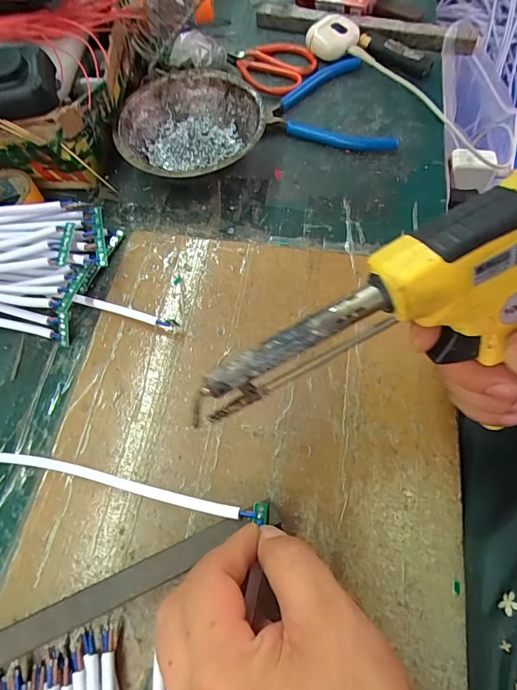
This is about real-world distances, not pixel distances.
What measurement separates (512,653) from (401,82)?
45.7 centimetres

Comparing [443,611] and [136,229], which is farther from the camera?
[136,229]

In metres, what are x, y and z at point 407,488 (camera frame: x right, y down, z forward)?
(0.092, 0.088, 0.255)

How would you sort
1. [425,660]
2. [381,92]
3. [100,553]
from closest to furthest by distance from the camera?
[425,660], [100,553], [381,92]

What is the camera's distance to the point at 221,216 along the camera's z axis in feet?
1.174

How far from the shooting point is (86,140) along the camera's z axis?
13.60 inches

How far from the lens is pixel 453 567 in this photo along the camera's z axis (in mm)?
236

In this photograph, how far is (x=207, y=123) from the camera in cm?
39.7

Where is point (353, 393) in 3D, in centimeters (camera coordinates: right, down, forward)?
(6.5, 3.3, 28.1)

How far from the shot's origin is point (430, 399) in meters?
0.278

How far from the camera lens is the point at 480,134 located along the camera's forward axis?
54.3 centimetres

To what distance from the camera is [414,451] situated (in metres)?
0.264

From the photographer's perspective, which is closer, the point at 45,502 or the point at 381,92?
the point at 45,502

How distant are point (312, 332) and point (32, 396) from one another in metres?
0.221

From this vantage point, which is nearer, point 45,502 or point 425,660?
point 425,660

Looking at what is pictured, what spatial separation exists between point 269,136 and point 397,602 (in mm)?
387

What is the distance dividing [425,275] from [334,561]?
17.2 centimetres

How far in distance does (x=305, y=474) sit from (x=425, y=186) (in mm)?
272

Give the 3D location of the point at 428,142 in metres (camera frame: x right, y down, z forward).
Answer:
(0.157, -0.187, 0.383)

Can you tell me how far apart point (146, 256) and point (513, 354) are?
26.5cm

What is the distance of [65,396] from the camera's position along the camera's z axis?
11.45 inches

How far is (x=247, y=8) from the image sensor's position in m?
0.477

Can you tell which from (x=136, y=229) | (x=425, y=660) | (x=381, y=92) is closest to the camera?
(x=425, y=660)
